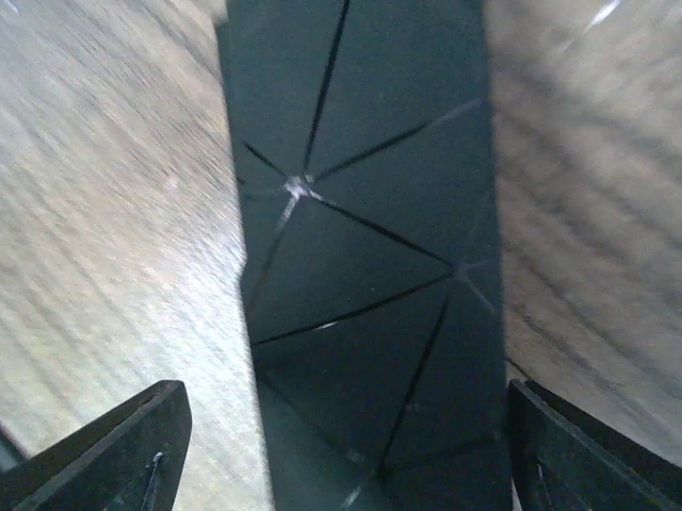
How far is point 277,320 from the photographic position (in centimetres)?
8.0

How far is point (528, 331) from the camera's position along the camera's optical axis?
0.333ft

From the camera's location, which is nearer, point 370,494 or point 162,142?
point 370,494

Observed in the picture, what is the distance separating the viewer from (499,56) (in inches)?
3.66

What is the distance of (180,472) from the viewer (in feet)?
0.287

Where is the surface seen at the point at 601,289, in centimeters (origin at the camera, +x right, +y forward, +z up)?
(6.0, 9.5, -0.8)

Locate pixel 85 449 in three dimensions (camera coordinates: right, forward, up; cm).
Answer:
(-3.9, 6.3, -3.0)

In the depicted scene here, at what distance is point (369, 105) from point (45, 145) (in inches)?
5.13

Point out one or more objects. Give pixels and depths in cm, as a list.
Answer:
- closed black folding case [368,246]: 7.3 cm

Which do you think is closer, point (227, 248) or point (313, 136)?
point (313, 136)

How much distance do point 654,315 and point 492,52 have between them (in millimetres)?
69

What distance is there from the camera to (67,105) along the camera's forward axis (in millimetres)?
136

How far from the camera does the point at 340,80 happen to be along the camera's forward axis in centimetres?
6.9

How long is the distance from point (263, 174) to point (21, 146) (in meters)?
0.124

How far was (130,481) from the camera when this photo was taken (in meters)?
0.069

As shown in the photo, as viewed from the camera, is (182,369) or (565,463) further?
(182,369)

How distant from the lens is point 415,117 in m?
0.068

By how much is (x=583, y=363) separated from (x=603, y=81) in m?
0.064
